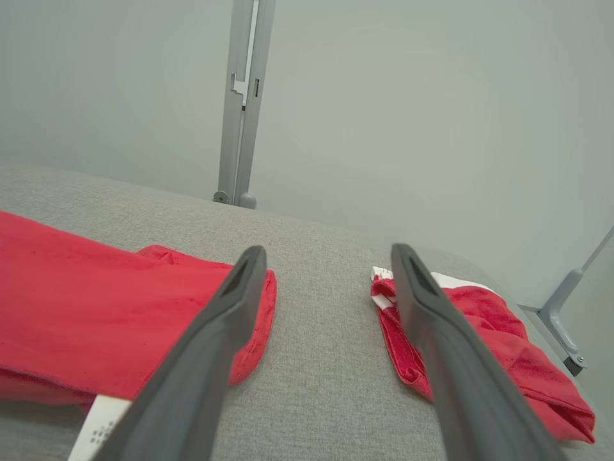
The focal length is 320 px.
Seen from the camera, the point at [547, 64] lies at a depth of 51 centimetres.
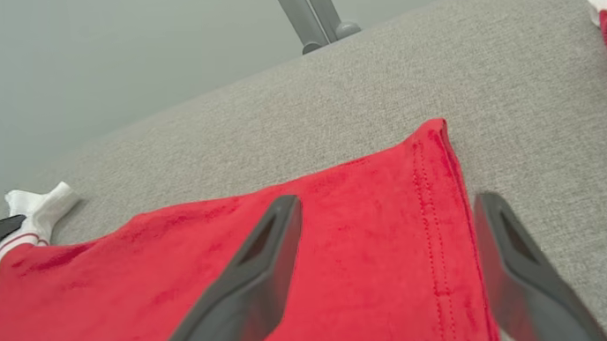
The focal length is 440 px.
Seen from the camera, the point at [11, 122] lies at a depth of 79 centimetres.
